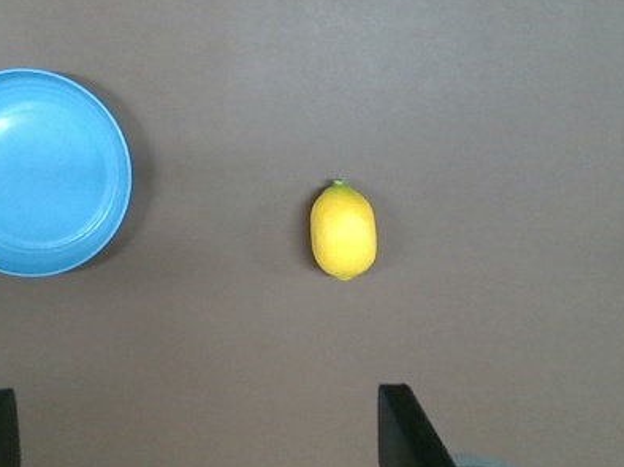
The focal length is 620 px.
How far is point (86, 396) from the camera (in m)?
0.626
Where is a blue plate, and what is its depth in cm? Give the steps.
Location: (26, 157)
Edges: (26, 70), (26, 276)
Size in the image = 276 − 70 = 206 px
True size ≈ 19.6 cm
Distance from the camera = focal length × true size / size in the image = 620 × 19.6 / 206 = 59.0 cm
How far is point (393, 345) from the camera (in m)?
0.616
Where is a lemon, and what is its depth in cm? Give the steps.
Location: (342, 225)
Edges: (343, 182), (343, 279)
Size in the image = 279 − 182 = 97 px
True size ≈ 8.8 cm
Distance from the camera = focal length × true size / size in the image = 620 × 8.8 / 97 = 56.2 cm
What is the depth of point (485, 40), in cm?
57.9
